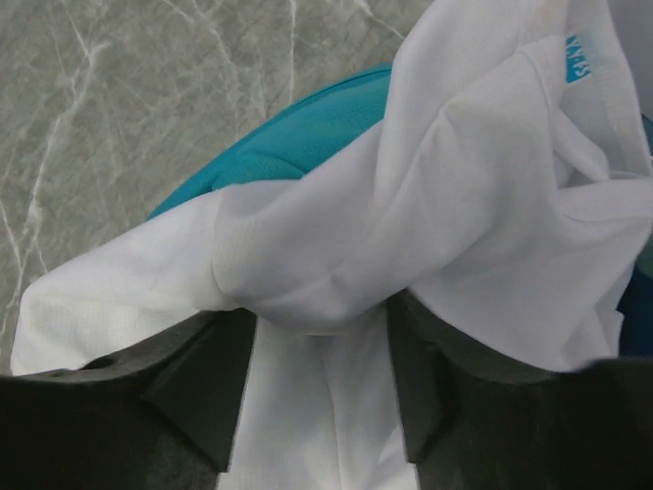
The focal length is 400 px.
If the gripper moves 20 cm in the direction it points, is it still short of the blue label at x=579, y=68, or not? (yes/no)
No.
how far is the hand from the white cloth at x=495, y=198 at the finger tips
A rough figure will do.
7 cm.
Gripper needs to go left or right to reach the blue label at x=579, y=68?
That's right.
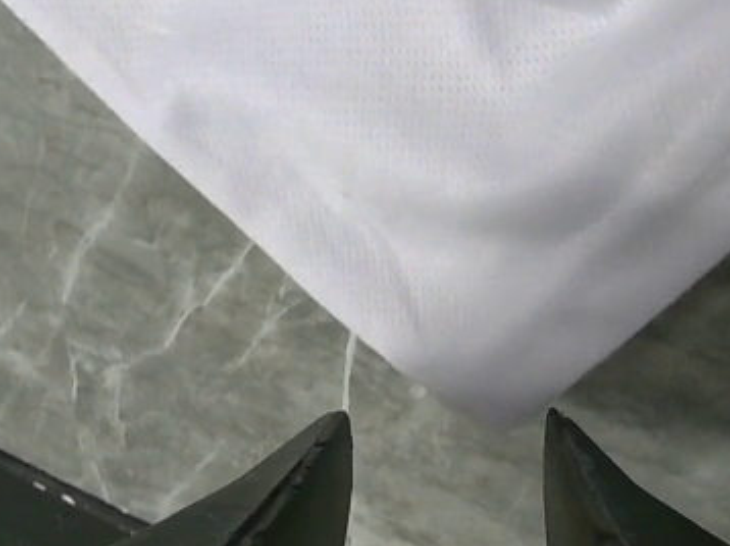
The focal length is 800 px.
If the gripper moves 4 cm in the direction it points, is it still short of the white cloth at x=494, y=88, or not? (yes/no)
No.
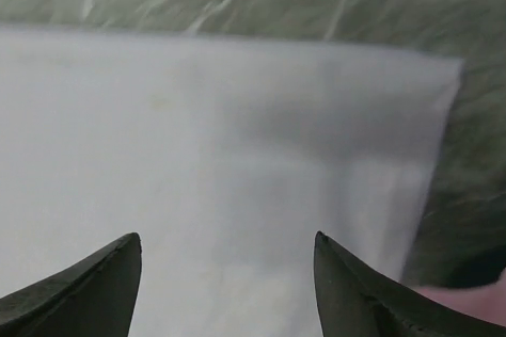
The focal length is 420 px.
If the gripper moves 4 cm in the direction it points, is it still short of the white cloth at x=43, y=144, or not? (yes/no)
Yes.
